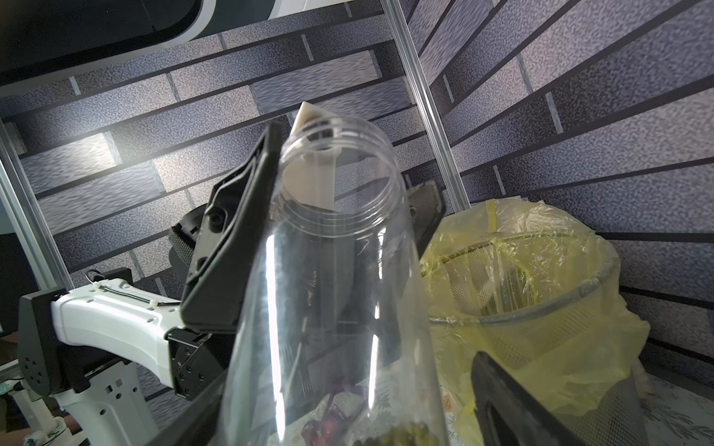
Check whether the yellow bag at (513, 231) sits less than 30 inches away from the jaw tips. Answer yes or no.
Yes.
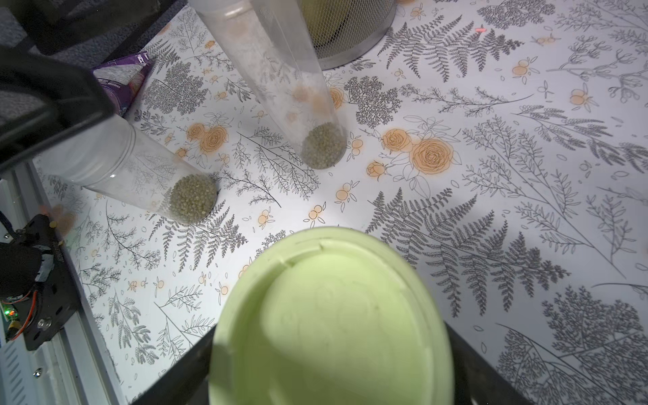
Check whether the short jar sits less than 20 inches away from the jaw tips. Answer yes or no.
Yes.
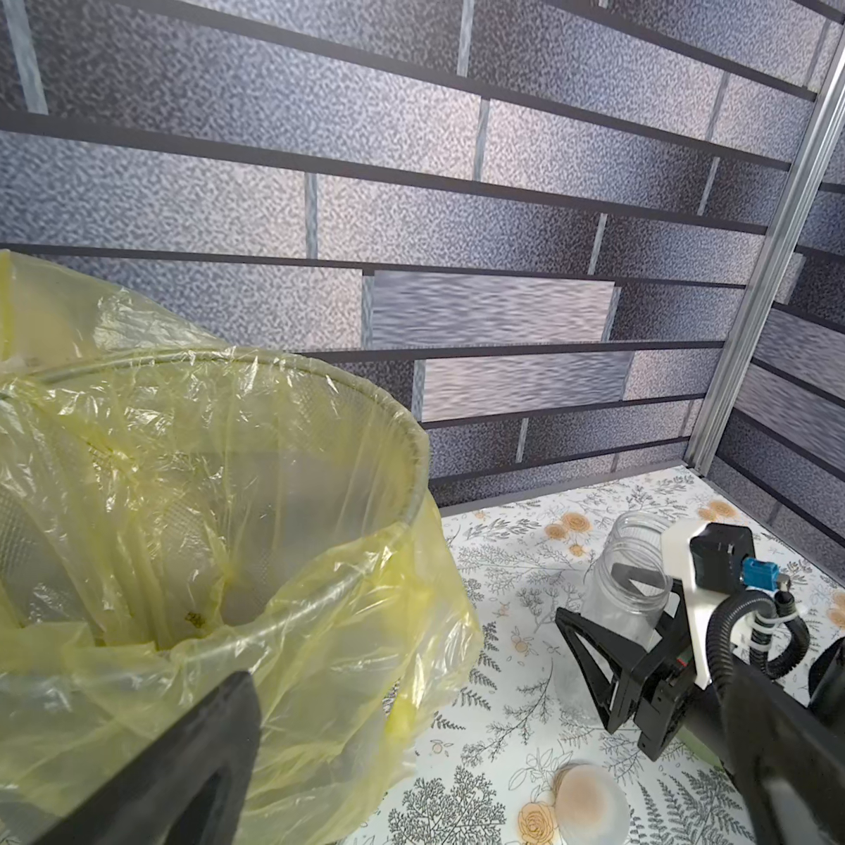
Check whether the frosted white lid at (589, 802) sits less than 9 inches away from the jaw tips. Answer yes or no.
No.
